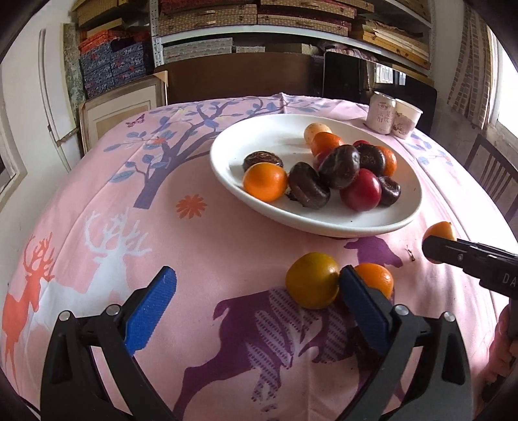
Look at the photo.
depth to the orange at pixel (x=265, y=180) (cm) = 16
distance the white plate at pixel (x=277, y=133) to the orange at pixel (x=265, y=180) (cm) = 16
the dark fruit at pixel (x=306, y=186) length estimate (cm) = 4
the white plate distance from viewpoint (cm) = 29
